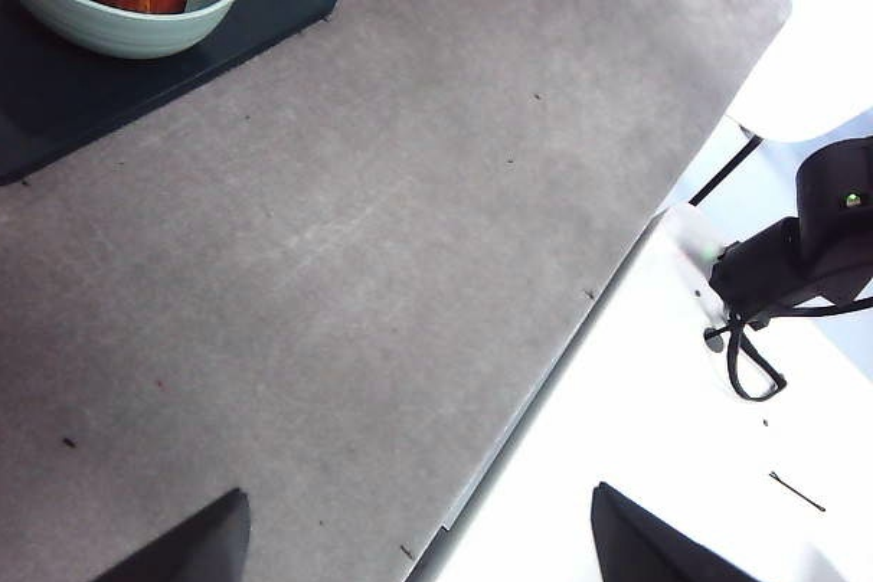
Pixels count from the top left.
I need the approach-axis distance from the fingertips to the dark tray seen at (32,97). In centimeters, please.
Roughly 22.6 cm.

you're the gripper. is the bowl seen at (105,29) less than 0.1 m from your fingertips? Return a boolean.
false

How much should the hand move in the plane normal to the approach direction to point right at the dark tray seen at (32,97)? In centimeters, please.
The gripper should go 18.5 cm to the left and 7.3 cm up.

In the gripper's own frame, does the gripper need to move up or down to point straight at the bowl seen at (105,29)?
In the end effector's frame, pointing straight at the bowl seen at (105,29) requires the gripper to move up.

